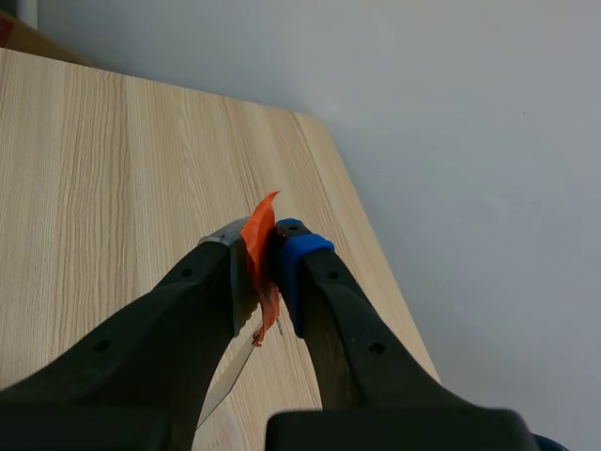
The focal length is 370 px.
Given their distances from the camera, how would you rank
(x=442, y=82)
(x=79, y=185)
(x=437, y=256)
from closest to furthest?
(x=79, y=185) → (x=442, y=82) → (x=437, y=256)

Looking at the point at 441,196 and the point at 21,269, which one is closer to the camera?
the point at 21,269

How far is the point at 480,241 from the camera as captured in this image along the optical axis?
2.908 feet

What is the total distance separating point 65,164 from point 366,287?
1.466ft

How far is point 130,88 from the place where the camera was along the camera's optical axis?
1.895ft

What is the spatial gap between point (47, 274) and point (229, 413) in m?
0.235

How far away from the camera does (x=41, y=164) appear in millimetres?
436

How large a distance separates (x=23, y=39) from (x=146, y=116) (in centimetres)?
44.2

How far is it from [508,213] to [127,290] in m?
0.775

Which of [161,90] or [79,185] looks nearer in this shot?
[79,185]

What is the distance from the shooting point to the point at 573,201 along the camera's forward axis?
0.752m

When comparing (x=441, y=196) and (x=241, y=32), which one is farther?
(x=441, y=196)

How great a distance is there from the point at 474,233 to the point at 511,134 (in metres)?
0.263

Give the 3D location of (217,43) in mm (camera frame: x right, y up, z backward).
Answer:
(-178, 360, -731)

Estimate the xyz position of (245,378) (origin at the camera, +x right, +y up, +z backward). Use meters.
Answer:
(-0.067, -0.172, -0.407)

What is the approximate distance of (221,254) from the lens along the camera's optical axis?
97mm

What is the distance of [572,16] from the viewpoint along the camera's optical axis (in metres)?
0.556

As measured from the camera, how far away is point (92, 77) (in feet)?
1.815

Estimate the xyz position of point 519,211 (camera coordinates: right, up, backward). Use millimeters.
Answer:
(471, 25, -803)

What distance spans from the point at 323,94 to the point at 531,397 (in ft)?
4.139

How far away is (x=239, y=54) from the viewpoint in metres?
0.734

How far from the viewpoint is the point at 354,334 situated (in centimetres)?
6.8

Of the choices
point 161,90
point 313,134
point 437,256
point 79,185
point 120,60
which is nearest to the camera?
point 79,185
